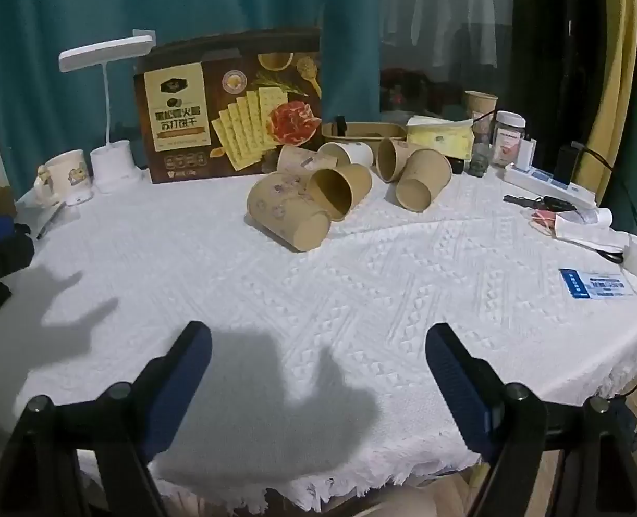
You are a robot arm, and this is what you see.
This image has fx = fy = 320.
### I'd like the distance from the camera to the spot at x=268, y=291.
The spot at x=268, y=291 has a depth from the camera of 31.4 cm.

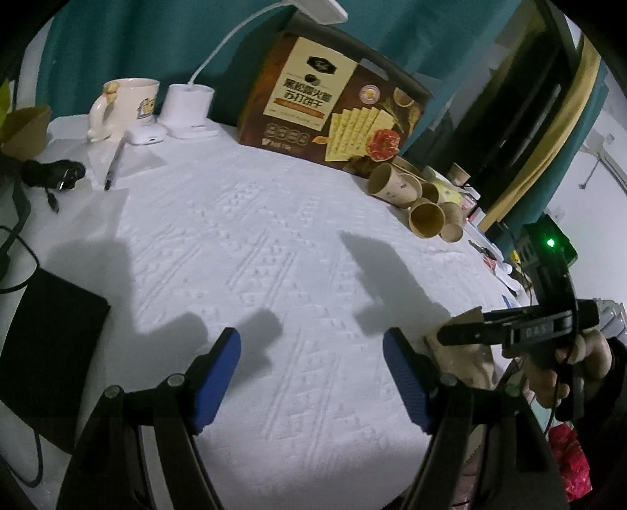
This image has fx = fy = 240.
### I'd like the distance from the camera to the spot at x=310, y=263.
The spot at x=310, y=263 has a depth from the camera of 23.9 cm.

